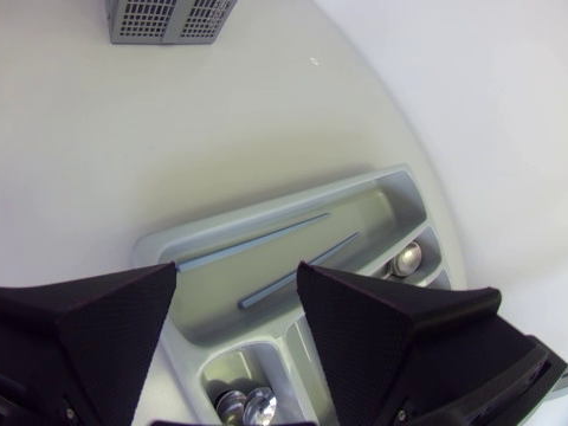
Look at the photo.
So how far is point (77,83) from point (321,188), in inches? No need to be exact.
Approximately 10 inches.
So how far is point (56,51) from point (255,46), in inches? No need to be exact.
Approximately 11 inches.
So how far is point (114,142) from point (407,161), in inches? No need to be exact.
Approximately 20 inches.
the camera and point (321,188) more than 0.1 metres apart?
Yes
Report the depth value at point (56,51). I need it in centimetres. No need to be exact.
Somewhere near 17 centimetres.
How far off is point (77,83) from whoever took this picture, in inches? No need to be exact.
Depth: 7 inches.
